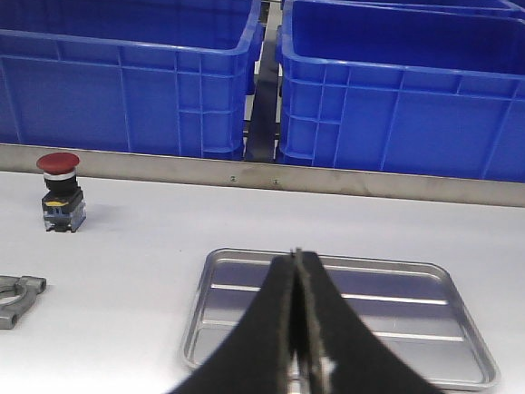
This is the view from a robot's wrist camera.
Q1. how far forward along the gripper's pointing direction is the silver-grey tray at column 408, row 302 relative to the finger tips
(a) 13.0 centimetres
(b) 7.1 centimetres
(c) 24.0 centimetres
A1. c

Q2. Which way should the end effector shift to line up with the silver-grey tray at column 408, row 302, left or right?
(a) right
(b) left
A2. a

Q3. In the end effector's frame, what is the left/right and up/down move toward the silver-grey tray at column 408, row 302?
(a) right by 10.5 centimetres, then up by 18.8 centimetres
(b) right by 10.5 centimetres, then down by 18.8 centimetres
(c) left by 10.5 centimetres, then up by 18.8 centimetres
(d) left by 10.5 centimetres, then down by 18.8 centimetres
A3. b

